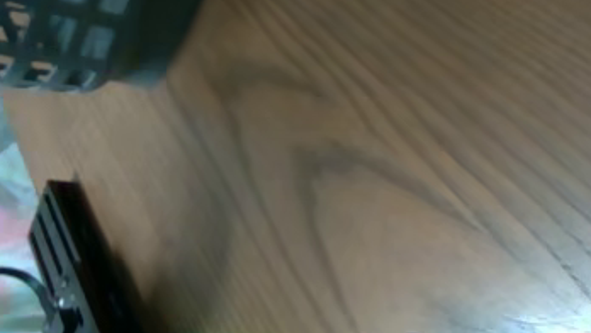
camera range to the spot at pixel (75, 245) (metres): 0.436
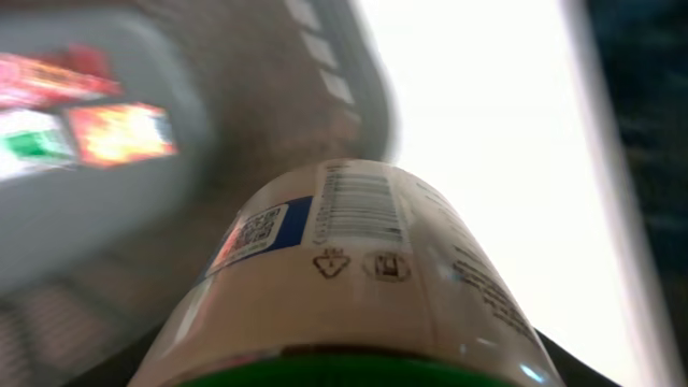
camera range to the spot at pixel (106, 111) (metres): 0.365
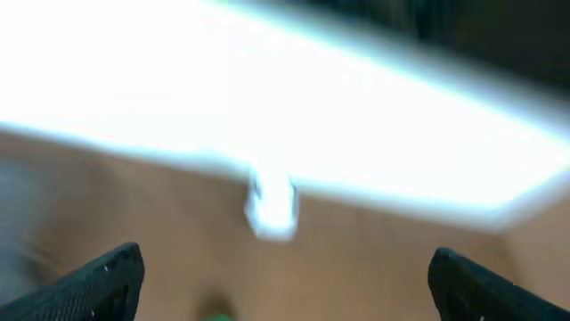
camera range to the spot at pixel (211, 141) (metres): 0.617
